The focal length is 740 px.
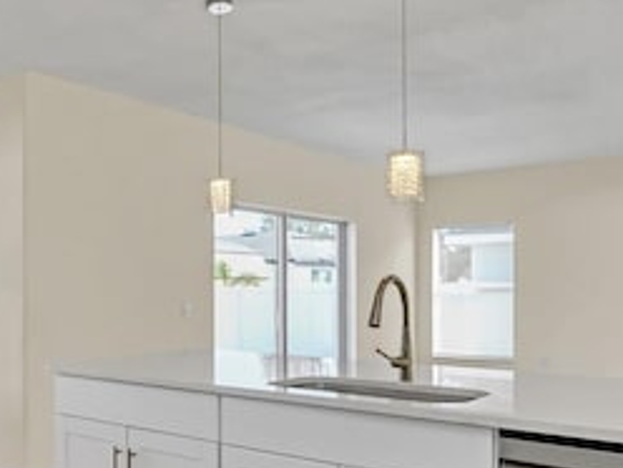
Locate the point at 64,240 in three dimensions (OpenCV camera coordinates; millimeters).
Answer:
(-1592, 36, 4540)

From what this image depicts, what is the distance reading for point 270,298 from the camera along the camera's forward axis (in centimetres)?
681

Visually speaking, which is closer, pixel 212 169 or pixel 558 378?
pixel 558 378

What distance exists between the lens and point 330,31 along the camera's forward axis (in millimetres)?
4144

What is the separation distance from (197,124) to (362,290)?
3055mm

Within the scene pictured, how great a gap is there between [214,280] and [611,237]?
4.30 m

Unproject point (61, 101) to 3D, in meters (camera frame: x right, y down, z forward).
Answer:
(-1.61, -0.85, 4.58)

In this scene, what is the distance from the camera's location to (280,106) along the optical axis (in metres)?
5.68

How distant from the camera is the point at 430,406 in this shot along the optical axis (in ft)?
7.45

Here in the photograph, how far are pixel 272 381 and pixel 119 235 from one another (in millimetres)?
2570

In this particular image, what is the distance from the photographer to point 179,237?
18.1ft

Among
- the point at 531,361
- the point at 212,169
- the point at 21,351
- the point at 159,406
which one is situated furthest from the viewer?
the point at 531,361

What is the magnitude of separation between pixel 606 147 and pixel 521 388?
221 inches

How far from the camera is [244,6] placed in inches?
146

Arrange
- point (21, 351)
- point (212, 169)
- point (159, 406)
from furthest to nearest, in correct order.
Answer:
point (212, 169) → point (21, 351) → point (159, 406)

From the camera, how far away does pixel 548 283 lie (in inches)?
334

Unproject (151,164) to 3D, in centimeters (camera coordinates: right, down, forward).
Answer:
(-118, -50, 531)

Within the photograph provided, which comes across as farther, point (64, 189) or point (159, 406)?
point (64, 189)

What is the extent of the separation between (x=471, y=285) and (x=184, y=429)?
682 cm

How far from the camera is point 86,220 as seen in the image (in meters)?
4.73

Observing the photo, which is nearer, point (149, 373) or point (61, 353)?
point (149, 373)

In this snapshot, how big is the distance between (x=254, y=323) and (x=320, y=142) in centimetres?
177

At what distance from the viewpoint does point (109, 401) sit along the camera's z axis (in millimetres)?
2941
